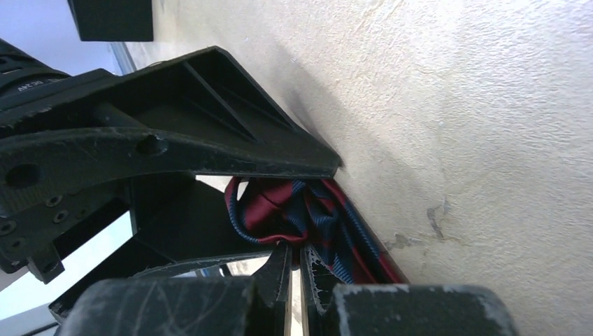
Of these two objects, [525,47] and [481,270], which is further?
[481,270]

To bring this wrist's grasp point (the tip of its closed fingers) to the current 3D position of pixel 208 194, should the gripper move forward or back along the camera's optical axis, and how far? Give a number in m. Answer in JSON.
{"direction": "forward", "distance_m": 0.043}

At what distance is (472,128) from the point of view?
0.092 m

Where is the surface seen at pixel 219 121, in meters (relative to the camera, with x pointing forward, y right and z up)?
(0.131, -0.036, 0.022)

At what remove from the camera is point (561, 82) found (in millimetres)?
72

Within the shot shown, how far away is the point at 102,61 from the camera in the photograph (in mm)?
691

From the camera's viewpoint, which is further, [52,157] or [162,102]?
[162,102]

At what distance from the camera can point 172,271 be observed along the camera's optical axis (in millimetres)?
159

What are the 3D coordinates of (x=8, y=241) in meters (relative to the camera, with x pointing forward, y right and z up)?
(0.103, -0.101, -0.024)

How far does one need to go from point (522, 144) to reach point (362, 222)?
0.075 metres

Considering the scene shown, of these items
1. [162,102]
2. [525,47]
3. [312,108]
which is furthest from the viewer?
[312,108]

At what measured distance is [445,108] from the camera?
0.320 ft

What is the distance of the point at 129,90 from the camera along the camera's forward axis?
0.109 metres

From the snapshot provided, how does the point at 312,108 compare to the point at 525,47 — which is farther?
the point at 312,108

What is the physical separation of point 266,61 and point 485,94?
12.5cm

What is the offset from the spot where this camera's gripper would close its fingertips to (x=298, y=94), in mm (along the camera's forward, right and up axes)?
(14, 1, 76)

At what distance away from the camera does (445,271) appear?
111 mm

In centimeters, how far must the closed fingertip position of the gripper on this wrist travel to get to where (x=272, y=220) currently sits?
1.8

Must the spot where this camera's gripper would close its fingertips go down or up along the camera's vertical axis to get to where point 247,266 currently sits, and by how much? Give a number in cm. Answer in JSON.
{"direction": "down", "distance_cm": 5.8}

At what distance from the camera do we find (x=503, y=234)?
0.092 meters

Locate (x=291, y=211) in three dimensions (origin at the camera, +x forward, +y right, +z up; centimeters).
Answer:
(14.8, -0.5, -1.9)

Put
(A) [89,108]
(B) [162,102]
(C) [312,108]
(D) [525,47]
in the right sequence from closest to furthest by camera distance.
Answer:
(D) [525,47], (A) [89,108], (B) [162,102], (C) [312,108]

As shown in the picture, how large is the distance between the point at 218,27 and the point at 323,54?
0.119m

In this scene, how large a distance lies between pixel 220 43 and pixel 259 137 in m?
0.128

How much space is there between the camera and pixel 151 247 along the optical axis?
0.159 metres

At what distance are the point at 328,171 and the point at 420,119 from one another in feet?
0.157

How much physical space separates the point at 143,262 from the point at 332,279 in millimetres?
109
